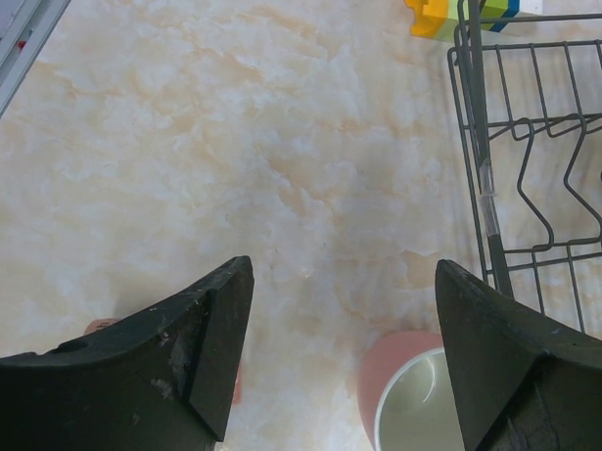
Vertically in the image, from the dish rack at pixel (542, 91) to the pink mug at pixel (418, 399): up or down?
down
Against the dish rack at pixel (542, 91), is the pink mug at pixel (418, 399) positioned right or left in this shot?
left
